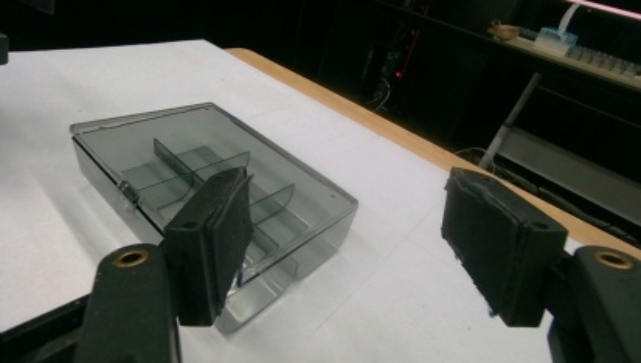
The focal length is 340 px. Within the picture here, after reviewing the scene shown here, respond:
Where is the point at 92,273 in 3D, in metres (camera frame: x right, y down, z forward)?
(-0.144, 0.059, 0.212)

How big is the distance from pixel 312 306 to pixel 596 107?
1.52 metres

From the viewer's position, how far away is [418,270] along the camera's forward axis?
10.72 inches

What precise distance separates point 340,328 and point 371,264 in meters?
0.06

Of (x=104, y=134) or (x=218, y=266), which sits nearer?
(x=218, y=266)

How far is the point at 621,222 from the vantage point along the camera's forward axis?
1435 millimetres

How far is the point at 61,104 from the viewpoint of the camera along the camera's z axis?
0.36m

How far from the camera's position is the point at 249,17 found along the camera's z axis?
1205 millimetres

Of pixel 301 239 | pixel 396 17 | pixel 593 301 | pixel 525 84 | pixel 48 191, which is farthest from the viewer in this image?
pixel 525 84

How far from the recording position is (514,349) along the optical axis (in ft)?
0.76

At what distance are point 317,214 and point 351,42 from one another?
4.545ft

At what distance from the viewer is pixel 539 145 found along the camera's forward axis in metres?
1.44

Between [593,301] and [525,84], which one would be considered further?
[525,84]

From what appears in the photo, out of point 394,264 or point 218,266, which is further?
point 394,264

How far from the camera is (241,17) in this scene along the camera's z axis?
1168mm

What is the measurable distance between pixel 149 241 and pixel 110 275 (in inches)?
6.76

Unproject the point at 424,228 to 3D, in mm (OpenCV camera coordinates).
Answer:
(97, 44, 316)

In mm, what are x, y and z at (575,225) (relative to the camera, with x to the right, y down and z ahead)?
(313, 55, 412)

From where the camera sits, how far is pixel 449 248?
0.988ft

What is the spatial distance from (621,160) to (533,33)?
61.2 cm

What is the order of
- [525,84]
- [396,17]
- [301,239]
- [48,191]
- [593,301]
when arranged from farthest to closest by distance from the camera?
[525,84] → [396,17] → [48,191] → [301,239] → [593,301]

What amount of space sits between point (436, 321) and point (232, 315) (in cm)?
14.3

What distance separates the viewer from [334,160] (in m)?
0.38
